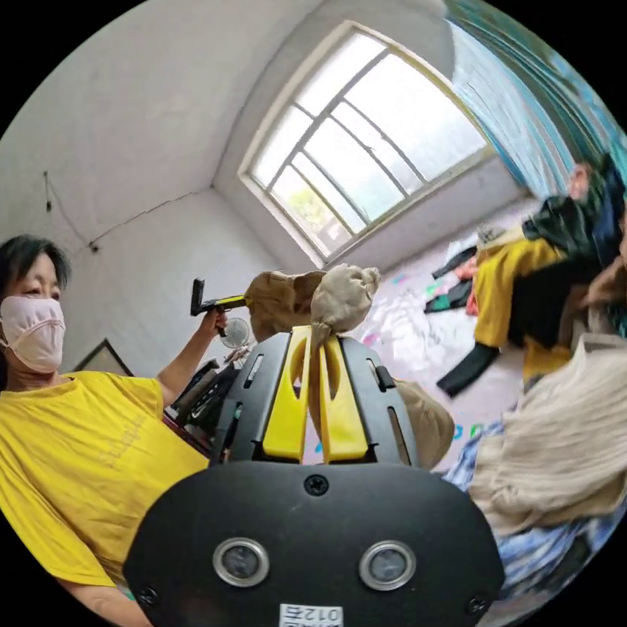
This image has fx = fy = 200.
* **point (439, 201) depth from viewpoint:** 187.2 centimetres.
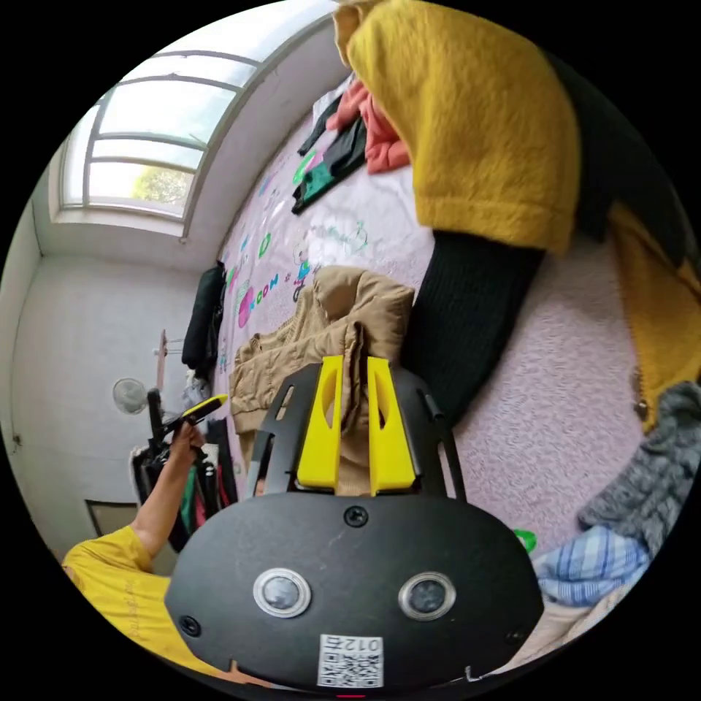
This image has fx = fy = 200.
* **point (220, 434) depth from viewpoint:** 84.0 centimetres.
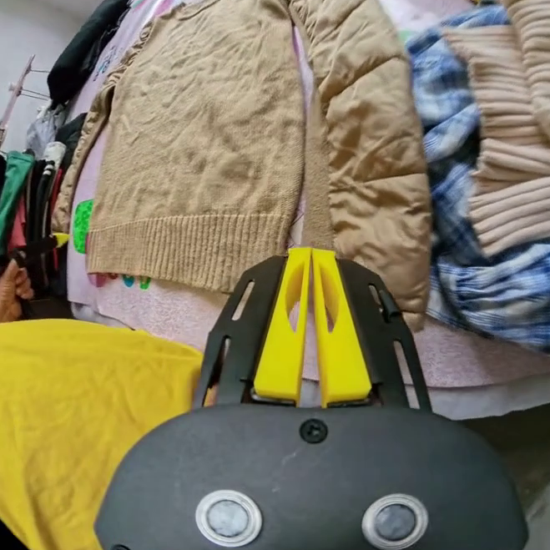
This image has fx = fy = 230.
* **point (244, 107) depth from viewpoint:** 30.7 centimetres.
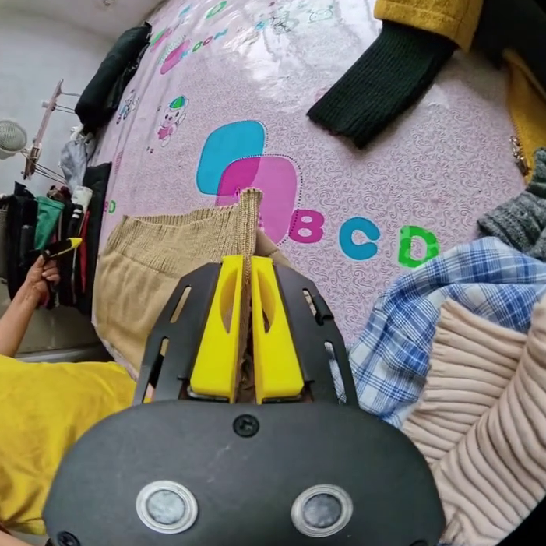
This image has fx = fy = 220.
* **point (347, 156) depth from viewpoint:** 27.4 centimetres.
